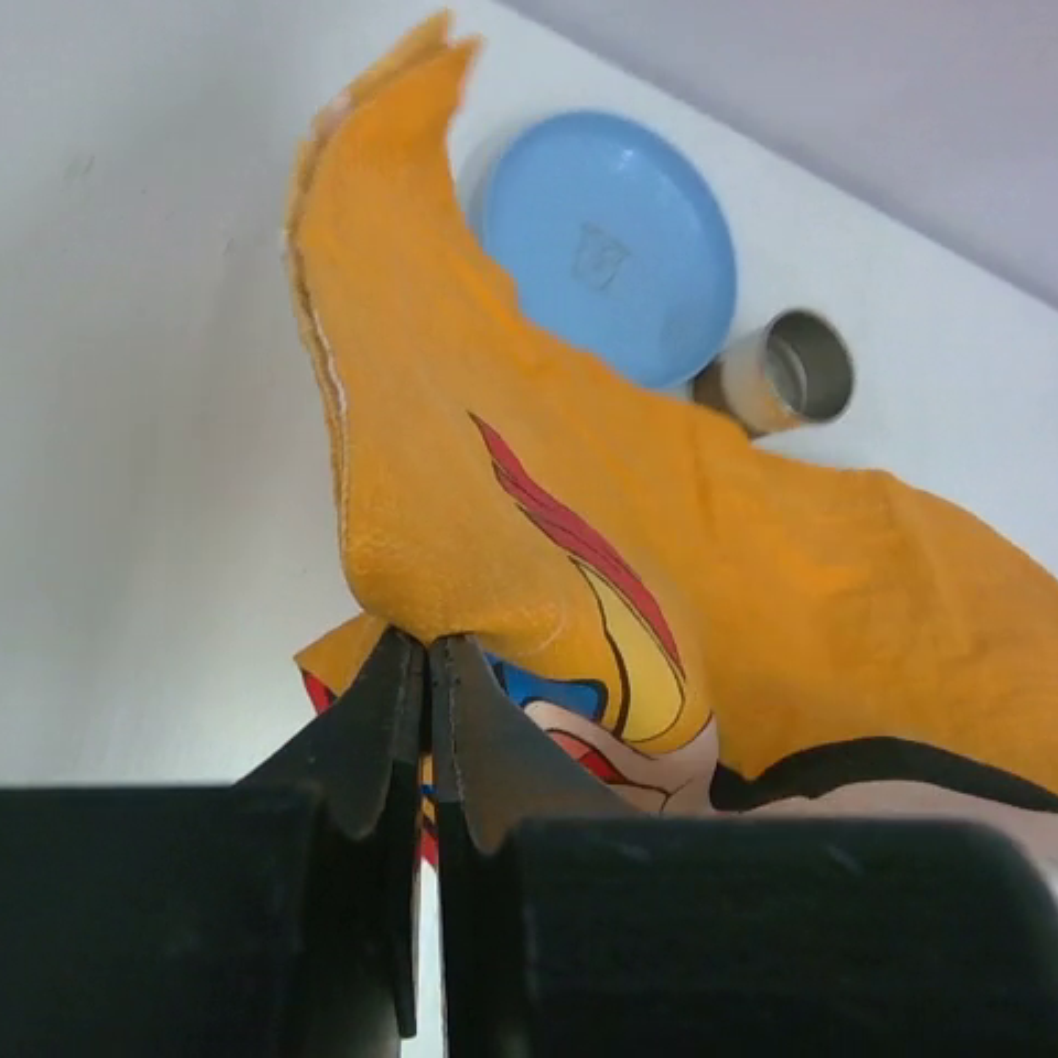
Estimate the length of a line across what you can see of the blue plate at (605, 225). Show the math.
Actual size ≈ 19.5 cm
Edge pixels: (495, 168), (732, 309)
Apparent size = sqrt((732 - 495)^2 + (309 - 168)^2) = 276 px
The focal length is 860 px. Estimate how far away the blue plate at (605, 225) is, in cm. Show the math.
Depth = focal length * actual size / apparent size = 860 * 19.5 / 276 = 60.8 cm
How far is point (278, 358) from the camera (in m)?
0.508
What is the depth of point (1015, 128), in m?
0.614
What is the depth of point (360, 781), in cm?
7.9
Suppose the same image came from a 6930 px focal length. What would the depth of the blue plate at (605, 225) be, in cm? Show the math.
Depth = focal length * actual size / apparent size = 6930 * 19.5 / 276 = 489.6 cm
